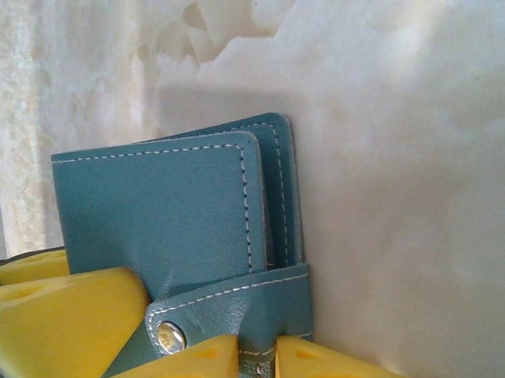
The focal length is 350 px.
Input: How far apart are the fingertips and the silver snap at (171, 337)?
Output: ~2.5 centimetres.
